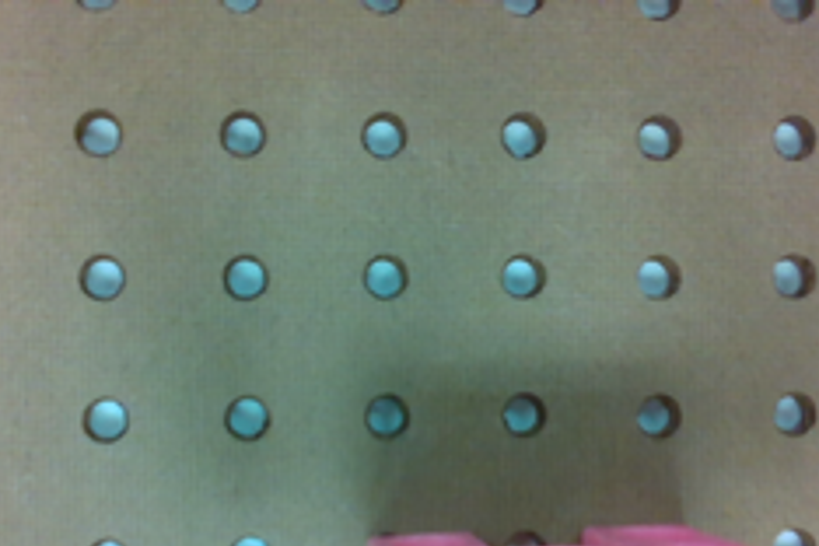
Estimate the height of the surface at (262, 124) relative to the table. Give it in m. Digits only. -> 0.000
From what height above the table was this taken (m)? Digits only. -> 0.196
